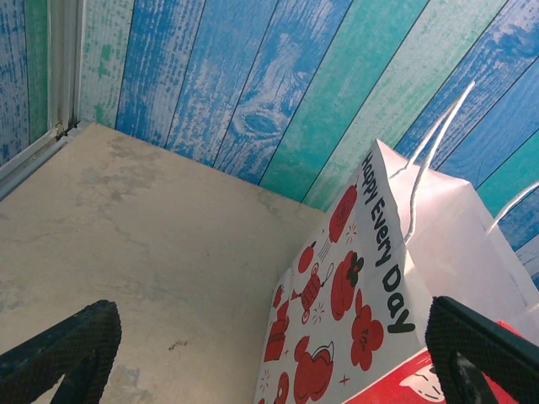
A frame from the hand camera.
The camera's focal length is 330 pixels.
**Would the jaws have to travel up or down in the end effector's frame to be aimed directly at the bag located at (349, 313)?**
Down.

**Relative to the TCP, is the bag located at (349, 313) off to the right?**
Yes.

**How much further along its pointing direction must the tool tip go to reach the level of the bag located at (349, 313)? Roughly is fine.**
Around 11 centimeters.

